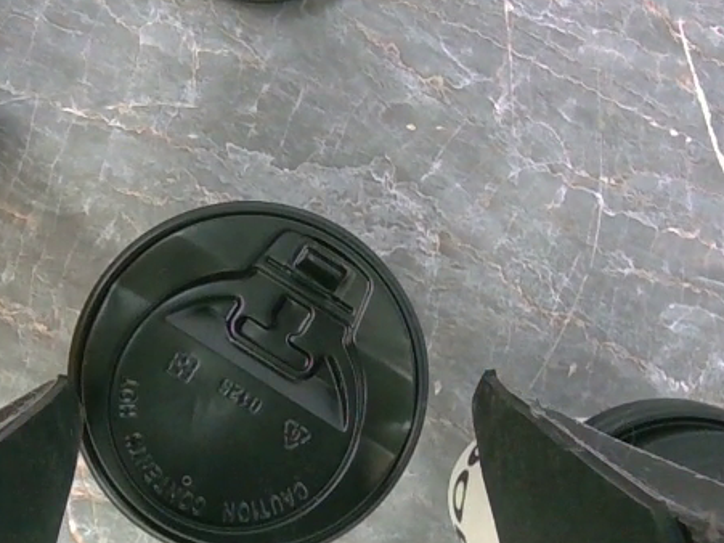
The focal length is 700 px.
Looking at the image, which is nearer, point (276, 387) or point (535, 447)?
point (535, 447)

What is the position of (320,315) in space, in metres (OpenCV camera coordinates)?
(-0.010, 0.010, 0.162)

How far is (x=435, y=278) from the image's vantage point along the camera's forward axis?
0.964ft

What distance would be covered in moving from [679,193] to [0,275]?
0.287 m

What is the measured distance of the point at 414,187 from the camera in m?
0.297

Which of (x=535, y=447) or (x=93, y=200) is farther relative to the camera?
(x=93, y=200)

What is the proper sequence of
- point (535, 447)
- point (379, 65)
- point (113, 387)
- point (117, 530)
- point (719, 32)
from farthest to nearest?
1. point (719, 32)
2. point (379, 65)
3. point (117, 530)
4. point (113, 387)
5. point (535, 447)

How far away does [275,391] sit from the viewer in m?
0.159

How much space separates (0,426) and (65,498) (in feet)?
0.107

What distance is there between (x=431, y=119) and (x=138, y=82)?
0.123m

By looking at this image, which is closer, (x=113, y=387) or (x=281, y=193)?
(x=113, y=387)

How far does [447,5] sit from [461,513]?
8.23 inches

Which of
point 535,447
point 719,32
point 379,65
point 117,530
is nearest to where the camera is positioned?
point 535,447

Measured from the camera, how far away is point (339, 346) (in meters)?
0.162

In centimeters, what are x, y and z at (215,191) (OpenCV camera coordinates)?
(-6.1, -3.2, 28.3)

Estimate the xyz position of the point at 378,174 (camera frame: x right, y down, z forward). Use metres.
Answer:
(0.006, -0.040, 0.295)

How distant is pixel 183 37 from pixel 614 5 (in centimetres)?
18.7

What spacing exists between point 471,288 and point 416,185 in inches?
1.91

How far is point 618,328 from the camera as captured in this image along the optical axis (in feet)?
0.999

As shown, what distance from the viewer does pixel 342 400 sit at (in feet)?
0.532

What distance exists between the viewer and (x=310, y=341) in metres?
0.161

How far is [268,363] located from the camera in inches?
6.26

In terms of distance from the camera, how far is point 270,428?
0.521 feet
